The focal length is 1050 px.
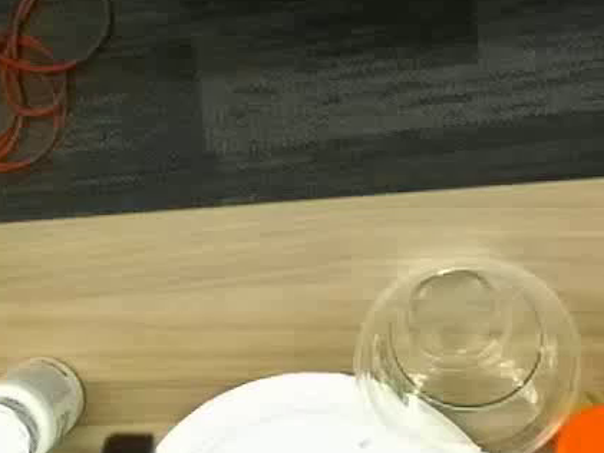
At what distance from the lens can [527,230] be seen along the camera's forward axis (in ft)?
1.81

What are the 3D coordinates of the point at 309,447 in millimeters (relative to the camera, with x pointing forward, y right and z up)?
(573, 4, -123)

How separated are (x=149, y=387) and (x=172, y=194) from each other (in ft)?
3.65

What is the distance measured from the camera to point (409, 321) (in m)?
0.56

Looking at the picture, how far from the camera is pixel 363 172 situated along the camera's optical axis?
1.64m

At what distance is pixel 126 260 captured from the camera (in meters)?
0.57

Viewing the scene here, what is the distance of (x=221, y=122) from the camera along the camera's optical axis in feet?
5.42

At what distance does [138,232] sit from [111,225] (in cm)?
1.6

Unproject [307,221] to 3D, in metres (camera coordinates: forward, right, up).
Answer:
(0.562, 0.003, 0.002)

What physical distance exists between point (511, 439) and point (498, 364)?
0.04 metres

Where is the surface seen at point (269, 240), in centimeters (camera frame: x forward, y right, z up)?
(56.5, -1.8, -0.8)

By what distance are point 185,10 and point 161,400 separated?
1.14m

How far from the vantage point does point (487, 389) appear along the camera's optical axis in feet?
1.85

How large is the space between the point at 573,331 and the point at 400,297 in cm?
9.1

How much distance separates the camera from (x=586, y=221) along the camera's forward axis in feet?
1.80

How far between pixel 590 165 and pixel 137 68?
0.70 metres

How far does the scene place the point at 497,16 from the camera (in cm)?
159.2

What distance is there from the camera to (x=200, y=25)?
5.368 feet
